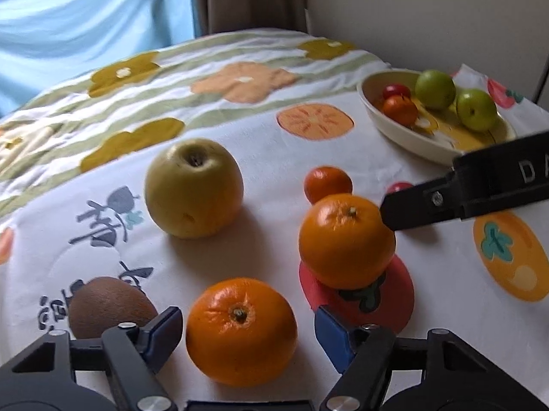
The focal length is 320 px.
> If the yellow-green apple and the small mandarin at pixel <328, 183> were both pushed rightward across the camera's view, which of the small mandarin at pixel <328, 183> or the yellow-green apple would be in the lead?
The small mandarin
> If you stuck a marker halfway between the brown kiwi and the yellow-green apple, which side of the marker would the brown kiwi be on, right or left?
Left
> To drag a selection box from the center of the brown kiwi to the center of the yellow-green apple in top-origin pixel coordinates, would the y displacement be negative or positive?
Negative
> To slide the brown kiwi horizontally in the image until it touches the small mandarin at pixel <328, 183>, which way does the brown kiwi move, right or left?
Right
